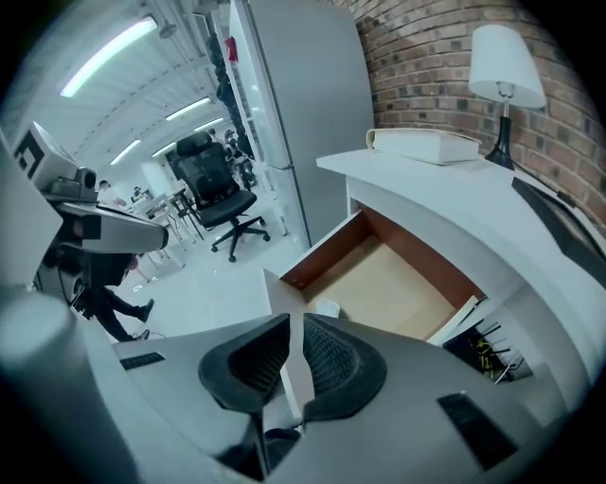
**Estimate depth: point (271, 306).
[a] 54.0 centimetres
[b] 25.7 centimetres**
b

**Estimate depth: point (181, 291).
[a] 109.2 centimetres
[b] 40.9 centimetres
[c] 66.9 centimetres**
a

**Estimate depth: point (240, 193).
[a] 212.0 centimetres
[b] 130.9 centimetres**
b

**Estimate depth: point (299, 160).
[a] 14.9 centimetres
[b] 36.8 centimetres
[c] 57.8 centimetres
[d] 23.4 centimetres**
c

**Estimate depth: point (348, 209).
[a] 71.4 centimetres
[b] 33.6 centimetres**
b

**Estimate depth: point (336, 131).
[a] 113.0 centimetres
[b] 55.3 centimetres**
b

